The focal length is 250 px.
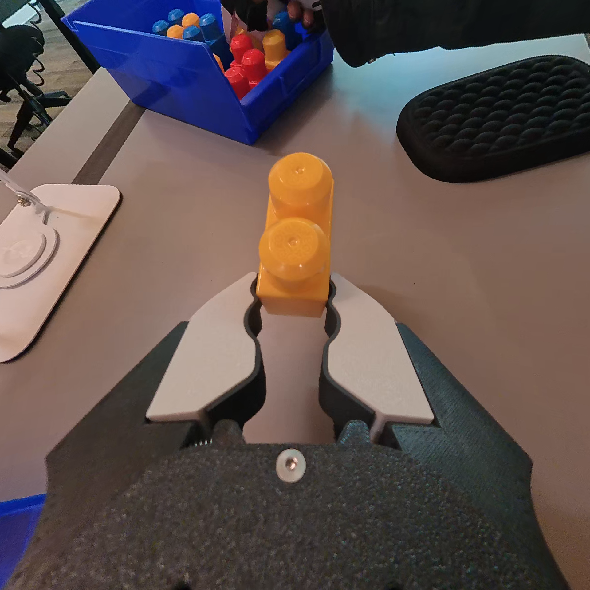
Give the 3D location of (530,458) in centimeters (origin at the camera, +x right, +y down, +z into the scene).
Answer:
(13.9, 9.6, 14.6)

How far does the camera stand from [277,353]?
0.650 ft

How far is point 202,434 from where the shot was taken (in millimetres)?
63

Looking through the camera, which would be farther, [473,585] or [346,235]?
[346,235]

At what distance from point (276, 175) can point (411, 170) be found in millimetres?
205

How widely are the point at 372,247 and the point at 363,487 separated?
20.0 centimetres

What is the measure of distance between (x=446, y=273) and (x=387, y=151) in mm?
152

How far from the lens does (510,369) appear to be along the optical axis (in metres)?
0.165

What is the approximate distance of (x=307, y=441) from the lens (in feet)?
0.556

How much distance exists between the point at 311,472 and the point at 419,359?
0.161ft

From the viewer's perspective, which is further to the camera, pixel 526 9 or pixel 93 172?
pixel 93 172

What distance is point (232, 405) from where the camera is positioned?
0.067 metres

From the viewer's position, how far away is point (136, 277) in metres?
0.256

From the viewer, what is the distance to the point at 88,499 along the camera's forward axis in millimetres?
47

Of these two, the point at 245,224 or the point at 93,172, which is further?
the point at 93,172

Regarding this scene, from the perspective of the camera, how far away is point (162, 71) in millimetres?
279

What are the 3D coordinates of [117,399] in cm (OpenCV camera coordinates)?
(-4.6, 2.7, 6.4)
